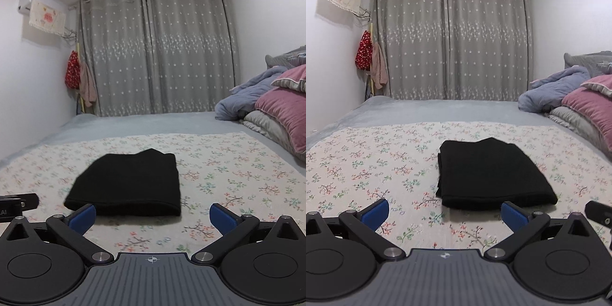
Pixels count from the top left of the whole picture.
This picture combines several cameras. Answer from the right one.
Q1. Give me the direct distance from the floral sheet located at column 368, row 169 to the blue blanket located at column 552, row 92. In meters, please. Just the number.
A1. 1.14

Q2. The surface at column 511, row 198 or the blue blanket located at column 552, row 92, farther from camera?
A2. blue blanket located at column 552, row 92

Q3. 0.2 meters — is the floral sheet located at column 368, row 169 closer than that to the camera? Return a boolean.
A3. False

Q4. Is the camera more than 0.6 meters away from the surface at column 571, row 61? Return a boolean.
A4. True

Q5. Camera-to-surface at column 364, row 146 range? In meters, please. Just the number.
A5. 0.54

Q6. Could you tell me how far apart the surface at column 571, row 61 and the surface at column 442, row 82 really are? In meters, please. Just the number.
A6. 1.65

